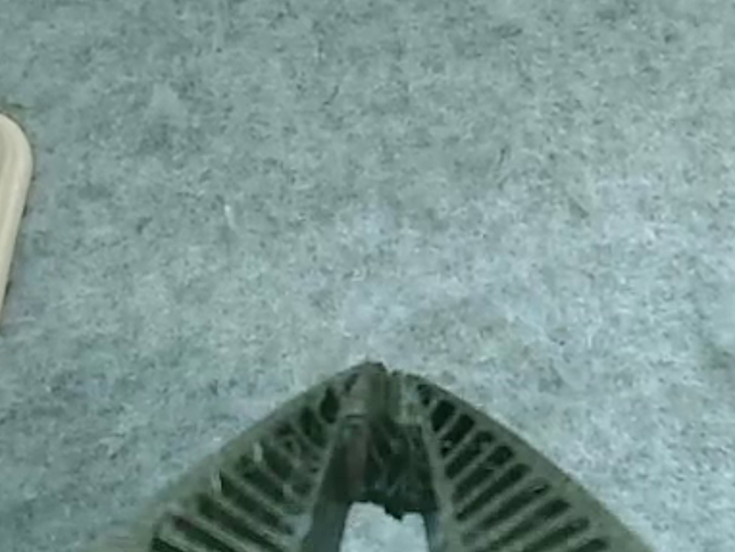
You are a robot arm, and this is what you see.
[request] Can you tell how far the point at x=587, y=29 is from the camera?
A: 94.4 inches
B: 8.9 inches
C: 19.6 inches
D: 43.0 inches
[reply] B
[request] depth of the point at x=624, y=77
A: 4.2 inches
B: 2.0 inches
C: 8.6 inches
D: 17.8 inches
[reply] C
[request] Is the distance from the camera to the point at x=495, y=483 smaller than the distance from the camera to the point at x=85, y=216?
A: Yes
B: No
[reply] A
